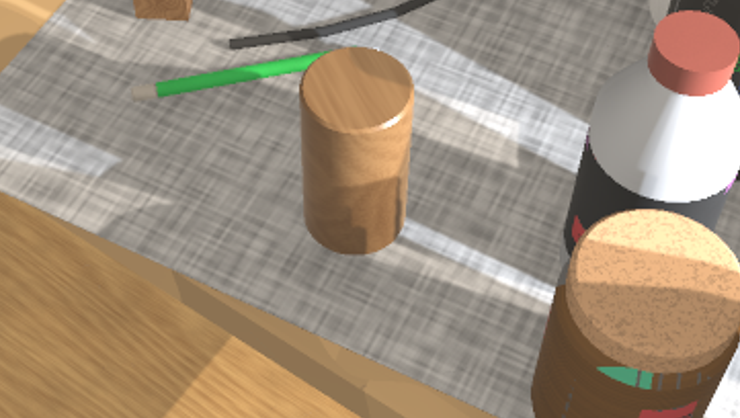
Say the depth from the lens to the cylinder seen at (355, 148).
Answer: About 49.7 centimeters
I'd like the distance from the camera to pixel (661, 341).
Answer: About 42.7 centimeters
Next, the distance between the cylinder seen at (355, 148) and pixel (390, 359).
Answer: About 9.5 centimeters
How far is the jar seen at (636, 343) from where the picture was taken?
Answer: About 42.7 centimeters
